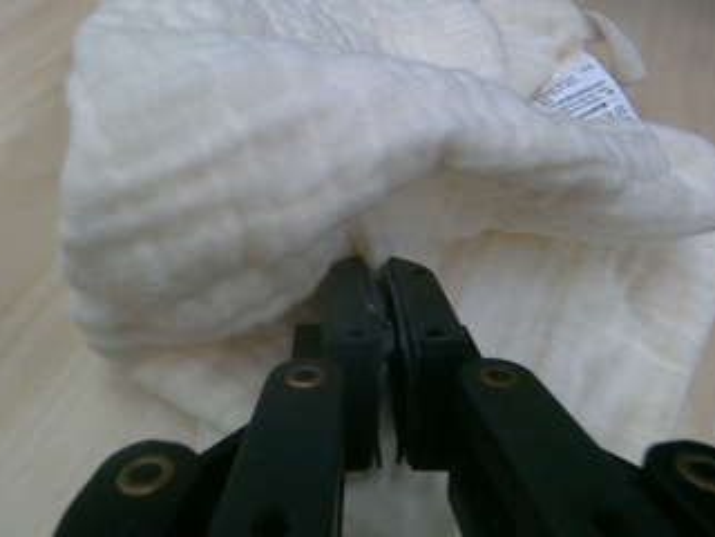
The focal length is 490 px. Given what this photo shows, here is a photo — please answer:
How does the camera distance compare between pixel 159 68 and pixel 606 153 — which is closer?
pixel 159 68

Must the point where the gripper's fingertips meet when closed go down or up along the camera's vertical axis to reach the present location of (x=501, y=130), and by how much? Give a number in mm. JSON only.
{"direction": "up", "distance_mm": 35}

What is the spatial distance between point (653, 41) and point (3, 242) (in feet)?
0.825

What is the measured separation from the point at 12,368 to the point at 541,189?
0.118 m

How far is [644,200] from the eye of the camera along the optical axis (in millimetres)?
119

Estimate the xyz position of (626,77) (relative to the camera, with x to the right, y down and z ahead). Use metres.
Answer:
(0.103, -0.073, 0.191)

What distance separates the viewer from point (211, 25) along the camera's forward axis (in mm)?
96

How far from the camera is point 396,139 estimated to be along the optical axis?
0.089m

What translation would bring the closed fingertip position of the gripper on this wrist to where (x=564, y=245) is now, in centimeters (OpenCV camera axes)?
(5.2, -1.4, 1.8)

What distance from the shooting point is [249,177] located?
7.9 centimetres

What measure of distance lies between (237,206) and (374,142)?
27mm

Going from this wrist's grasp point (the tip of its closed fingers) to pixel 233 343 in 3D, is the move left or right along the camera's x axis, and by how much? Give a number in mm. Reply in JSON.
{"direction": "left", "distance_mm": 27}

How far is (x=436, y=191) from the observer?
0.104 metres

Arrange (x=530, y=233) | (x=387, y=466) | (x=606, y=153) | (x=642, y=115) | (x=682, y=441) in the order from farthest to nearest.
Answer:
(x=642, y=115) > (x=530, y=233) > (x=606, y=153) > (x=387, y=466) > (x=682, y=441)

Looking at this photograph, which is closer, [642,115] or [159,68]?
[159,68]

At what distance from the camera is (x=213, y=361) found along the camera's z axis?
90 millimetres

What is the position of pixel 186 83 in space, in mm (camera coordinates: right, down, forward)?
(-28, -30, 78)

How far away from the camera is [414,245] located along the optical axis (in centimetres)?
11.4

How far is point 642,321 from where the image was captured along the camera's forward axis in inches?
4.81

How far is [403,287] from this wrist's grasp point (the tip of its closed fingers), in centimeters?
2.1

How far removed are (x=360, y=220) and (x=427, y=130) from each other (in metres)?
0.022

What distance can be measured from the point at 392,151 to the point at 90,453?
83 mm

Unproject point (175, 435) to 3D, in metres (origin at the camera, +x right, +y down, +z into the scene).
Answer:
(-0.031, 0.029, 0.081)

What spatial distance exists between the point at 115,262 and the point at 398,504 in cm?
6.3

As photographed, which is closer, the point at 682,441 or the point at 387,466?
the point at 682,441

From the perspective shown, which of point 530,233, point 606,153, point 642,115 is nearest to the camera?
point 606,153

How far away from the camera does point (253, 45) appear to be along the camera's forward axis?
0.086 m
